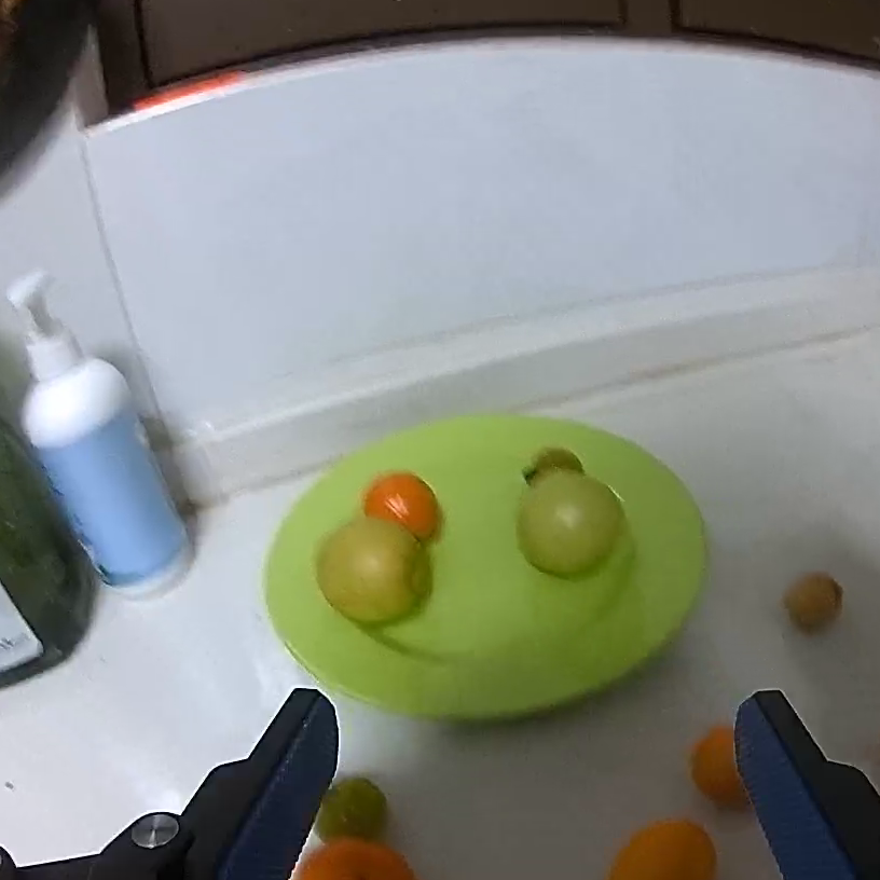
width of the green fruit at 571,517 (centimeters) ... 5
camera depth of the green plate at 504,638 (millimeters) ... 296
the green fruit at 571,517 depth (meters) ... 0.30
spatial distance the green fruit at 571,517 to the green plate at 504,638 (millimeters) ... 63
